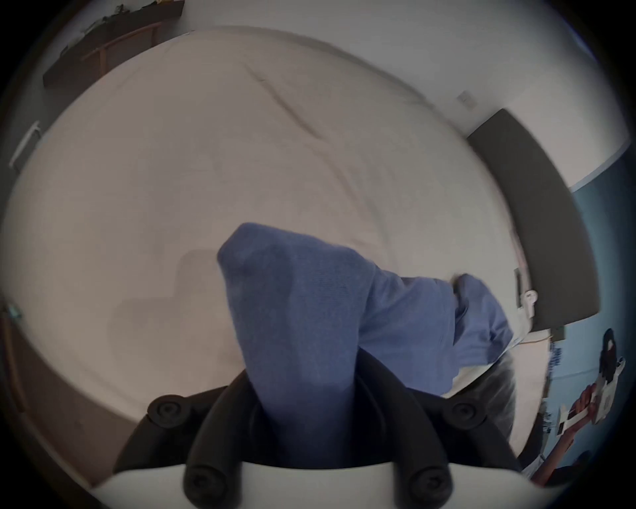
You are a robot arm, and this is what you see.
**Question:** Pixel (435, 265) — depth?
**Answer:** 9.9 in

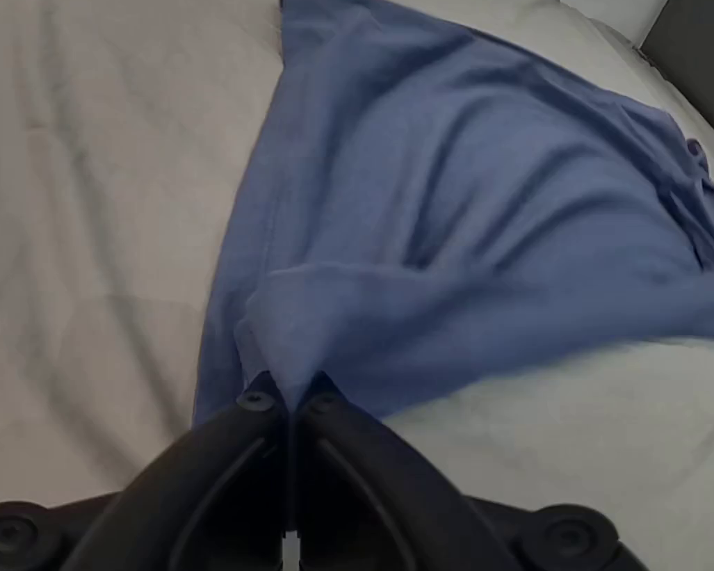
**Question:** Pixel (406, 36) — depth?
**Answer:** 10.6 in

